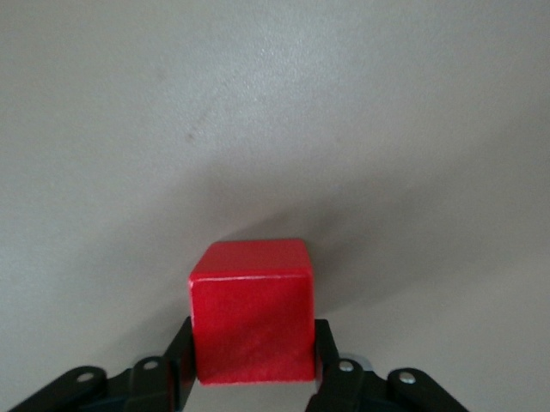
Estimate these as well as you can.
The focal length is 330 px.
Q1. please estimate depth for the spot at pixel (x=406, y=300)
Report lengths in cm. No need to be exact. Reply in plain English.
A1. Relative to the camera, the spot at pixel (x=406, y=300) sits at a depth of 18 centimeters.

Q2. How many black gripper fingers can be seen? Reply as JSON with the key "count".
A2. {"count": 2}

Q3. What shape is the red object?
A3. A cube

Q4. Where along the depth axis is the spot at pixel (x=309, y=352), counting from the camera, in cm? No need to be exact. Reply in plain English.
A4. The camera is separated from the spot at pixel (x=309, y=352) by 13 centimeters.

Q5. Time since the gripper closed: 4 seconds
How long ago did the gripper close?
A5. 4 seconds

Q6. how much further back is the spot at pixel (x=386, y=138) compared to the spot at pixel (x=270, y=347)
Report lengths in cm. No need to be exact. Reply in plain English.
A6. Taking the spot at pixel (x=270, y=347) as the reference, the spot at pixel (x=386, y=138) is farther away by 3 centimeters.

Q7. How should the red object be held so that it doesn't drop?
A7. Grip it firmly by opposite sides

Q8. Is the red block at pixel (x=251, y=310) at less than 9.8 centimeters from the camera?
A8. no

